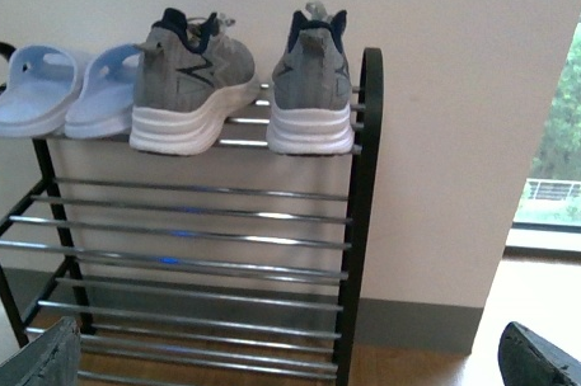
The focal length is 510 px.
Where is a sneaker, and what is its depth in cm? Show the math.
Position in the image: (195, 79)
Edge pixels: (191, 154), (202, 21)
Size in pixels = √((202 - 191)² + (154 - 21)²) = 133 px
True size ≈ 12.7 cm
Distance = focal length · true size / size in pixels = 510 · 12.7 / 133 = 48.7 cm
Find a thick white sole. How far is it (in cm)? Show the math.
Position in the image: (305, 130)
Edge pixels: (268, 125), (353, 132)
Size in pixels = √((353 - 268)² + (132 - 125)²) = 85 px
True size ≈ 8.3 cm
Distance = focal length · true size / size in pixels = 510 · 8.3 / 85 = 49.8 cm
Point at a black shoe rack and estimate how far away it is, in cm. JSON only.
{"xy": [184, 339], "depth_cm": 99.0}
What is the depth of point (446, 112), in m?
0.650
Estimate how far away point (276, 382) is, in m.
0.897
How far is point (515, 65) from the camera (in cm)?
60.9
